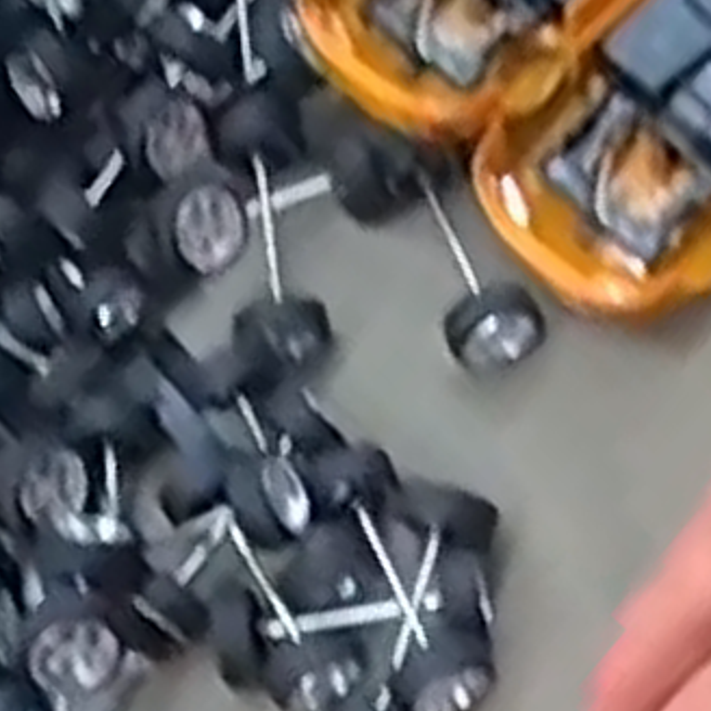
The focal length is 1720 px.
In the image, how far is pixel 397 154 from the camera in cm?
36.9

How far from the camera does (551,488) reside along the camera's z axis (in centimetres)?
34.9

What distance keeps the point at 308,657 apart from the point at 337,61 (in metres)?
0.123

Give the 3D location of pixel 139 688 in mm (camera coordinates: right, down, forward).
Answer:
(-43, 67, 350)

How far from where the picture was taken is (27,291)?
36.6cm

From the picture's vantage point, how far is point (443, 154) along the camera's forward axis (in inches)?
14.53

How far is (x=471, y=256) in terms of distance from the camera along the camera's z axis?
360 millimetres

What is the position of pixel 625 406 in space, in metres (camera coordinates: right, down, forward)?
(0.056, 0.011, 0.355)

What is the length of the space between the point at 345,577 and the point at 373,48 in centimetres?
11.5

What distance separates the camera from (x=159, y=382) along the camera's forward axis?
0.376m

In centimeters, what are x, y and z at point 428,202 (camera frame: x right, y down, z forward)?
(1.6, -3.3, 37.2)

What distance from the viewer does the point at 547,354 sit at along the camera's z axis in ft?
1.172

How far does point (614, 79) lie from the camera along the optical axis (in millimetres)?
362

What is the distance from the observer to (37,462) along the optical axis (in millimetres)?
341
